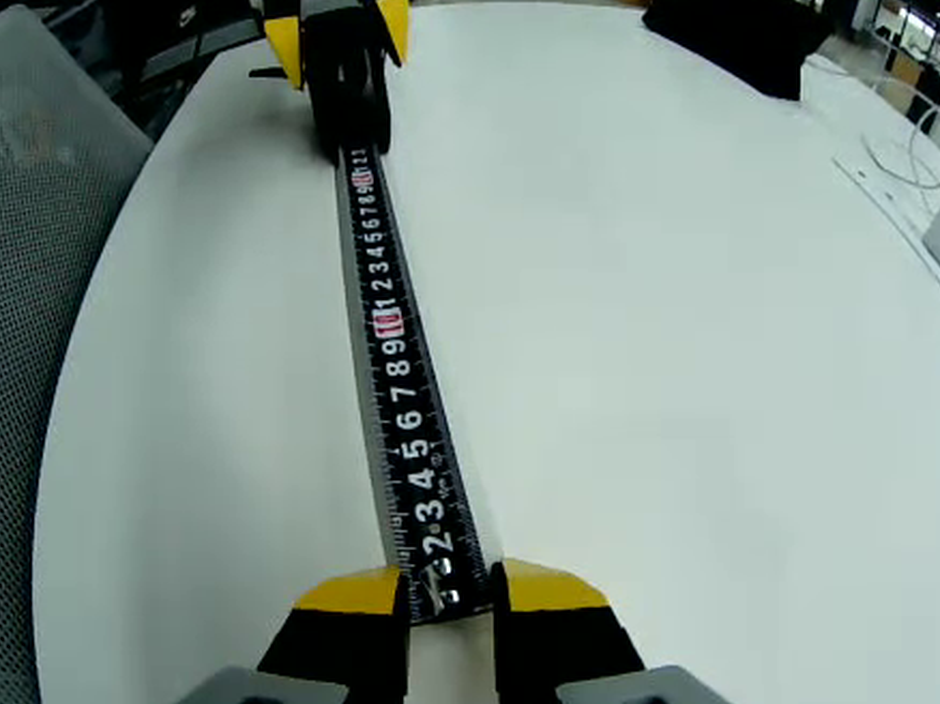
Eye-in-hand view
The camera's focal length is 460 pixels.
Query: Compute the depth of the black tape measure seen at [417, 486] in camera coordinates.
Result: 133 mm
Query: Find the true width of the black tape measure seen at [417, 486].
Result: 26 mm
